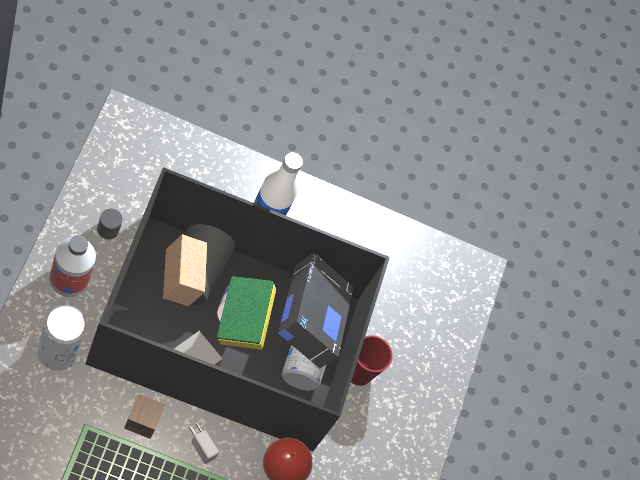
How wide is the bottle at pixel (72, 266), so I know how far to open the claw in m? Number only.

0.06

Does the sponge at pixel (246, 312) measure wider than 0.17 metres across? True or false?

False.

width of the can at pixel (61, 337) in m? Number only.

0.06

